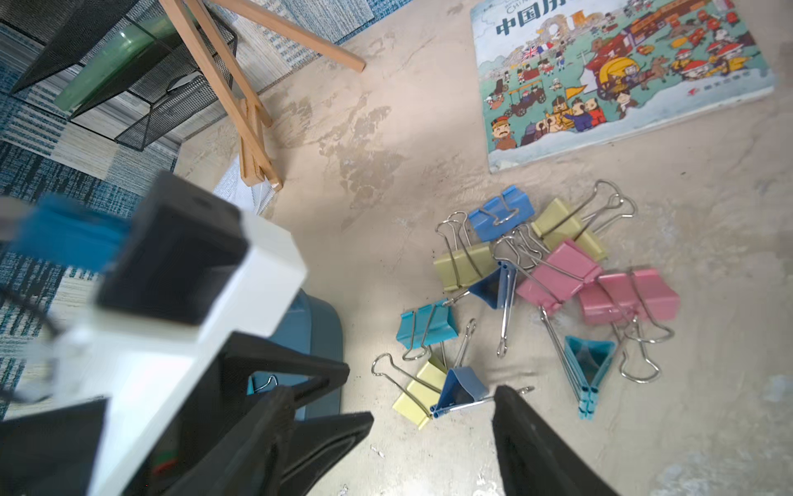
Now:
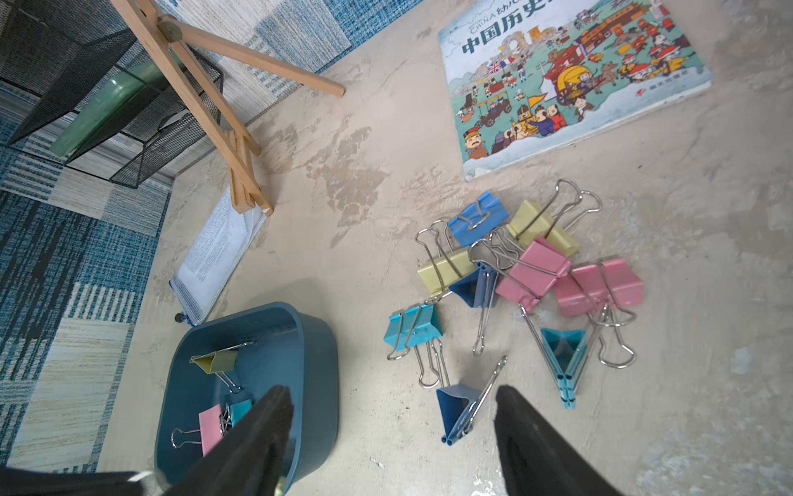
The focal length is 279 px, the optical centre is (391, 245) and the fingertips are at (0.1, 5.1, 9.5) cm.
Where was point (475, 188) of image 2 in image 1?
[499, 181]
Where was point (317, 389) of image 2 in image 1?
[321, 373]
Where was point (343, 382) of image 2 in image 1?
[347, 368]
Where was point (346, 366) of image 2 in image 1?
[351, 351]
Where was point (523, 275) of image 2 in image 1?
[546, 277]
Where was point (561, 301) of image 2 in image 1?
[587, 308]
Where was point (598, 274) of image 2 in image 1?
[628, 283]
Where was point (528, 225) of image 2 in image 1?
[556, 225]
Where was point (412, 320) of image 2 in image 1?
[426, 319]
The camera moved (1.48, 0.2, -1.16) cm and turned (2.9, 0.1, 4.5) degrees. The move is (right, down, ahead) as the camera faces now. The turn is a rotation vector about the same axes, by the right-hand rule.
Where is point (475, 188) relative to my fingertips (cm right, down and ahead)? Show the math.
Match in image 1: (499, 181)
Lens distortion: small
Corrected for the turn = (499, 181) rotated by (-2.9, -0.1, -4.5) degrees = (493, 188)
Shift in x = 493 - 475 = 18 px
Pixels from centre = 493 - 391 = 102 px
Depth = (focal length * move right - pixels from centre * move ahead) / shift = (279 * 1.48 - 102 * (-1.16)) / 18 = (412.92 - (-118.32)) / 18 = 531.24 / 18 = 29.5 cm
Right of the camera ≈ 8.9 cm
Down from the camera ≈ -5.6 cm
From the fingertips = (right, down, depth) - fingertips = (8.9, -5.6, 29.5) - (0.1, 5.1, 9.5) = (8.8, -10.7, 20.0) cm
Between the fingers? no
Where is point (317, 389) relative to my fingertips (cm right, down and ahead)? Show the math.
Match in image 1: (321, 373)
Lens distortion: small
Corrected for the turn = (321, 373) rotated by (-2.9, -0.1, -4.5) degrees = (330, 396)
Shift in x = 330 - 317 = 13 px
Pixels from centre = 330 - 391 = -61 px
Depth = (focal length * move right - pixels from centre * move ahead) / shift = (279 * 1.48 - (-61) * (-1.16)) / 13 = (412.92 - 70.76) / 13 = 342.16 / 13 = 26.3 cm
Right of the camera ≈ -7.0 cm
Down from the camera ≈ 12.7 cm
From the fingertips = (right, down, depth) - fingertips = (-7.0, 12.7, 26.3) - (0.1, 5.1, 9.5) = (-7.1, 7.6, 16.8) cm
Between the fingers? no
